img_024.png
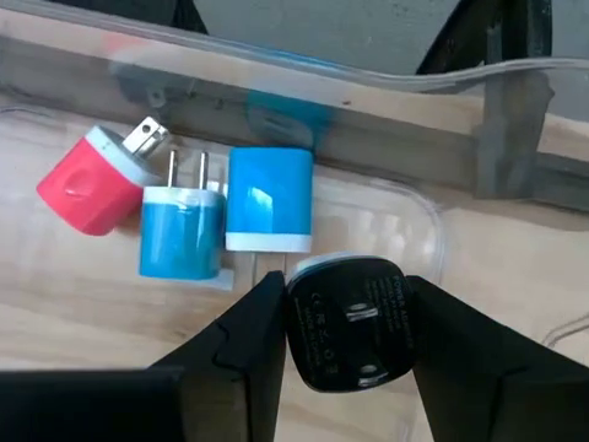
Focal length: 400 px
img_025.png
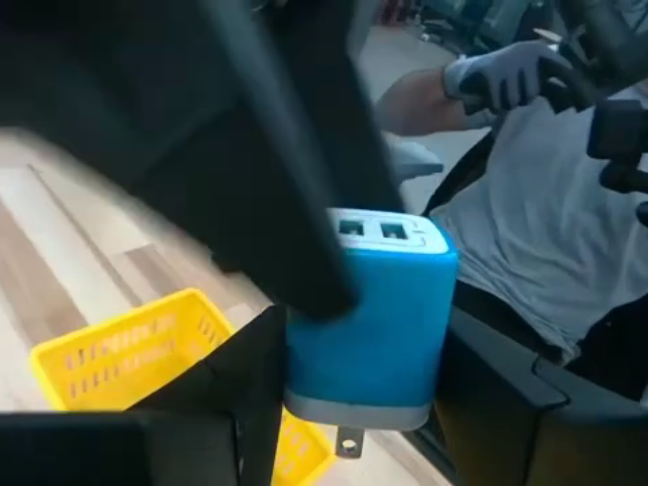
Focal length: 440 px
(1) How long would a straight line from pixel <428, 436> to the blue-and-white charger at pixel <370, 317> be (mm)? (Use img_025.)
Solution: 320 mm
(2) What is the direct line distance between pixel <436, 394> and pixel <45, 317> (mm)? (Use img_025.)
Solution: 332 mm
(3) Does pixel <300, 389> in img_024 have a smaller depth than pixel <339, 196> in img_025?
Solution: No
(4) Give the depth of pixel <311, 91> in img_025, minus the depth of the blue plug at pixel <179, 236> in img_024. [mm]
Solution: -24 mm
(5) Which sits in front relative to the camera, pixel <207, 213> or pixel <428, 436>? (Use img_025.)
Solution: Pixel <207, 213>
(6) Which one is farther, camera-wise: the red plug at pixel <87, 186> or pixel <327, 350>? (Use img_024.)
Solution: The red plug at pixel <87, 186>
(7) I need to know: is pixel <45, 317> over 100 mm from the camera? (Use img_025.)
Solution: Yes
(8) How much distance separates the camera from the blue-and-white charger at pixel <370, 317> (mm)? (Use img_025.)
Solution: 82 mm
